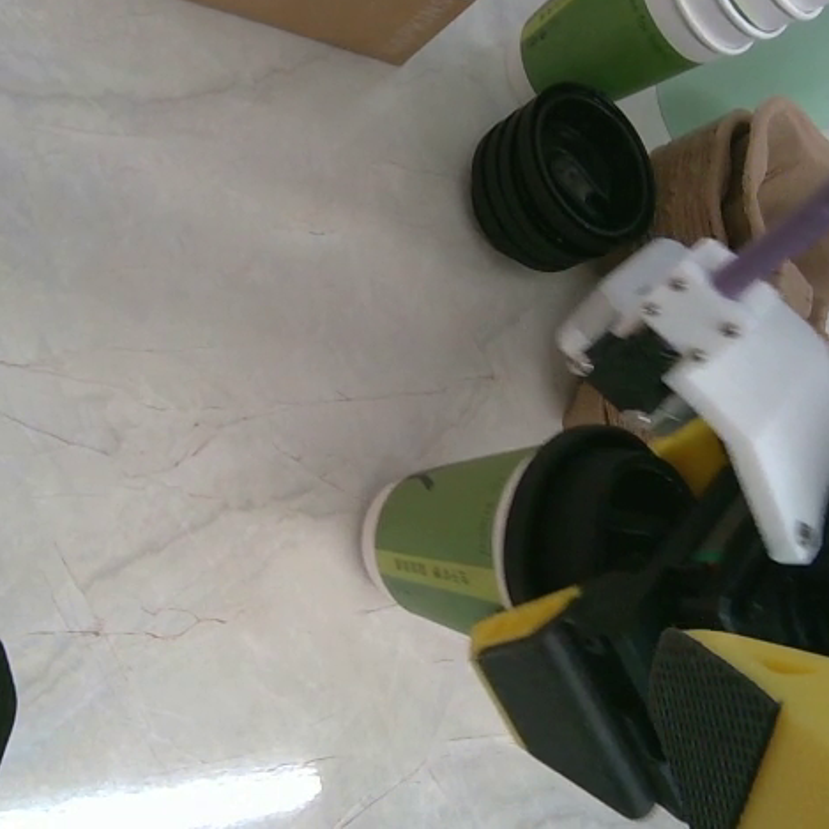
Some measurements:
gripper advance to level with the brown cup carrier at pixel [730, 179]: 0.31m.
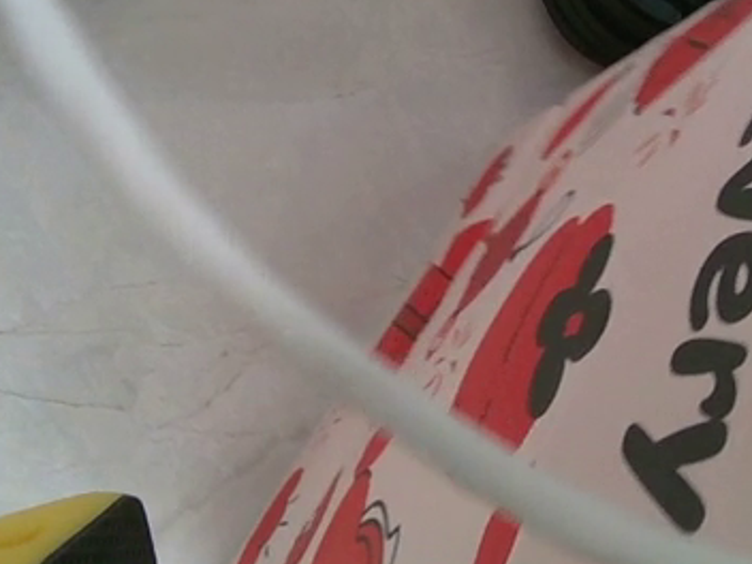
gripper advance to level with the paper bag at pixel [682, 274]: 0.03m.
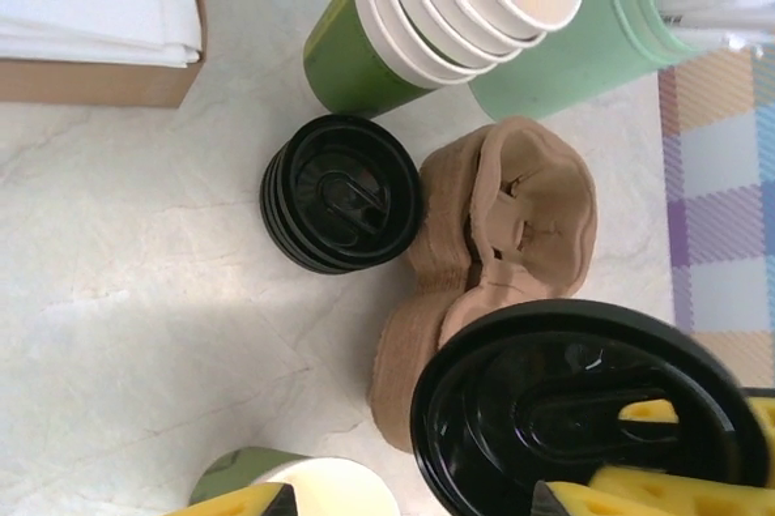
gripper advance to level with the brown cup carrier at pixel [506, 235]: 0.28m.
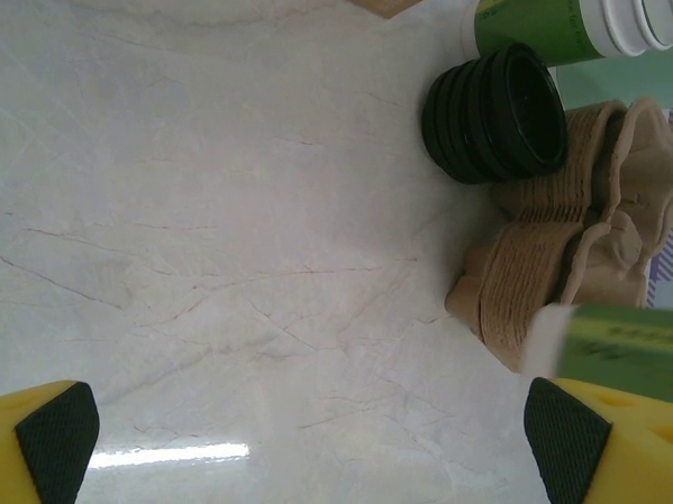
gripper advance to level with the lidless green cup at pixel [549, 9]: 0.26m.
